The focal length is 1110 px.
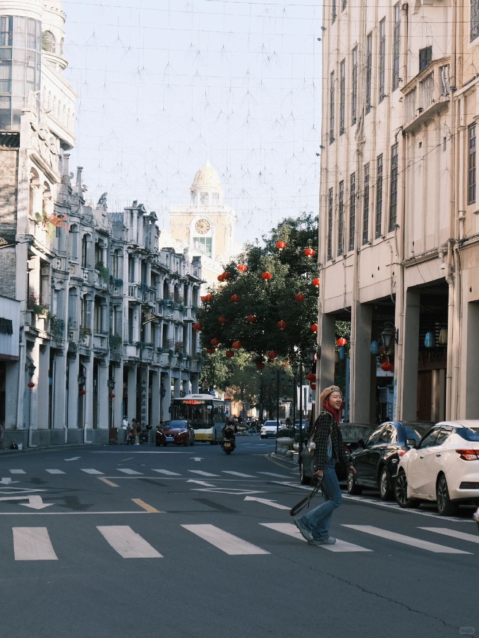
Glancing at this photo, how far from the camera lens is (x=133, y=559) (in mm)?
11742

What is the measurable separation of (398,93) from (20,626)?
2739cm

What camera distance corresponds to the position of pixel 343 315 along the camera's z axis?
137 ft

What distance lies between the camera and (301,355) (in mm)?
50125

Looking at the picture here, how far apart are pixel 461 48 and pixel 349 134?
405 inches

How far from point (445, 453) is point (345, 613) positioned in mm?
9558

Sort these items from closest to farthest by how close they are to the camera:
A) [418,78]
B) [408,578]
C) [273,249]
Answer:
[408,578], [418,78], [273,249]

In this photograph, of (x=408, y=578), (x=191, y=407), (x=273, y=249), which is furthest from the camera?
(x=191, y=407)

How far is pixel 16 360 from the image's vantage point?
56469 mm

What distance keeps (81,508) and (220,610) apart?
10.2 m

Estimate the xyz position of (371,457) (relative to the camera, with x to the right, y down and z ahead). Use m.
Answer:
(2.69, 2.84, 22.64)

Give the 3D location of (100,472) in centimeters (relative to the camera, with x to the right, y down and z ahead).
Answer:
(-392, 433, 3122)

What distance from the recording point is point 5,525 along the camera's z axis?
51.4 ft

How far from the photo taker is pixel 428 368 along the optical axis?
41688mm

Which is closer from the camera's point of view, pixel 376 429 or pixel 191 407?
pixel 376 429

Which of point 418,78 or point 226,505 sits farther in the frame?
point 418,78

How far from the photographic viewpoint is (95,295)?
7381 centimetres

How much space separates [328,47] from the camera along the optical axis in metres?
41.8

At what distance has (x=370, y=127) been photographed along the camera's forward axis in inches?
1415

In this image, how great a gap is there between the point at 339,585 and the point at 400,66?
25436 millimetres

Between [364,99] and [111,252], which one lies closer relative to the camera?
[364,99]

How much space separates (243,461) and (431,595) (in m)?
32.5

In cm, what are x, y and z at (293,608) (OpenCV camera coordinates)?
(43, 229, 877)
